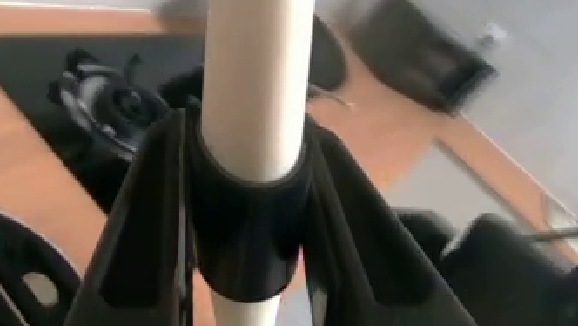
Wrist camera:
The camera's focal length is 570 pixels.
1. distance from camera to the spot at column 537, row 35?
173.2 centimetres.
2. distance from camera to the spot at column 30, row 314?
26.0 centimetres.
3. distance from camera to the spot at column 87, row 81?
68.9 centimetres.
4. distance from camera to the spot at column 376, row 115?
139.3 centimetres.
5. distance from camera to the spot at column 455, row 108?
175.0 centimetres.
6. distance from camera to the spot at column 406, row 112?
154.7 centimetres.
